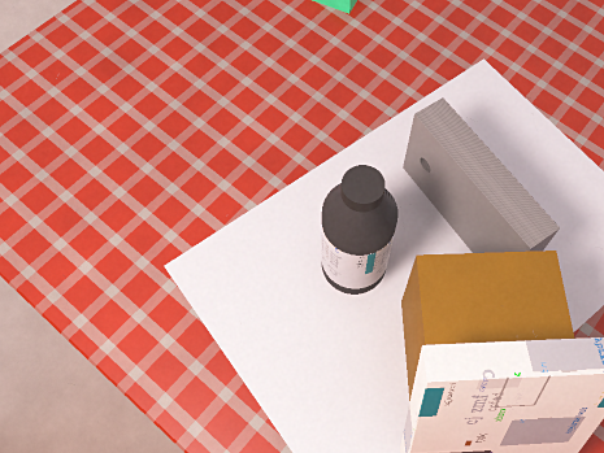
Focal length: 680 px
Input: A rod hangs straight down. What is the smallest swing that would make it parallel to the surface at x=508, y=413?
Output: 13 degrees
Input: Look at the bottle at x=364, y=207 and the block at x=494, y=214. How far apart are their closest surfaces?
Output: 0.064 metres
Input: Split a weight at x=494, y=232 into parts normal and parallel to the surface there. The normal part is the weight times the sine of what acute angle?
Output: 0 degrees
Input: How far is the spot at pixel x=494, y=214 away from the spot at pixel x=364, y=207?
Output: 0.123 metres
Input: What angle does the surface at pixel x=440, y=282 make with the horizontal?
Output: 0 degrees
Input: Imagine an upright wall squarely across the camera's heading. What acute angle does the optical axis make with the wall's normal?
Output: 66 degrees
